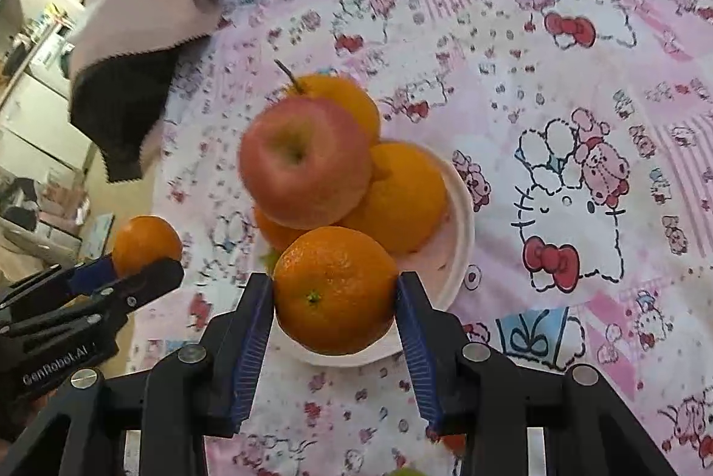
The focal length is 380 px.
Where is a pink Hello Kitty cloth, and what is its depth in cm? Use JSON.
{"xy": [596, 9], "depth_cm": 26.4}
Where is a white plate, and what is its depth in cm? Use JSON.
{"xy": [440, 265], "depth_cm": 26.5}
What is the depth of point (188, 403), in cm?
6.2
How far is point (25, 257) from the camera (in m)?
1.132
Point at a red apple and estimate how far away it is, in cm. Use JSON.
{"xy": [303, 160], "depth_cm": 21.3}
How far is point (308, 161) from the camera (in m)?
0.212
